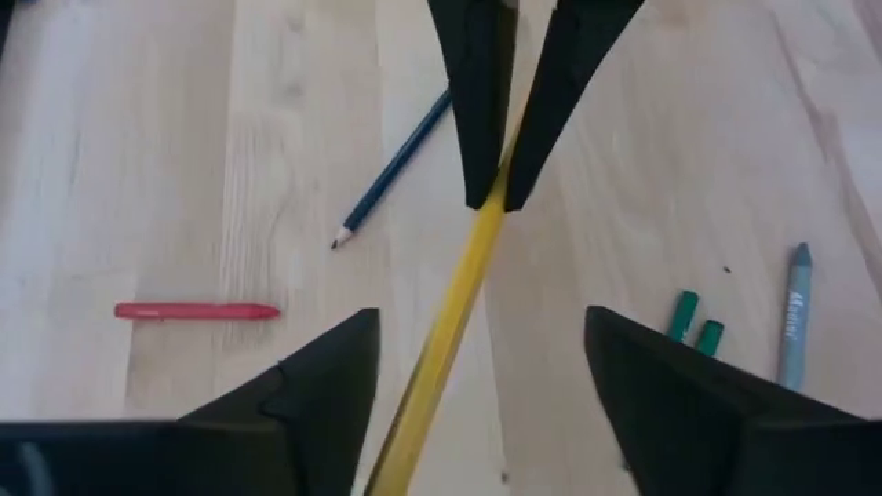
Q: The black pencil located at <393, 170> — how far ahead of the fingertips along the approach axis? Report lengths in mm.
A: That'd be 152 mm.
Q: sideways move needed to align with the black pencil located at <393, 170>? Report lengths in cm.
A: Estimate: 4 cm to the left.
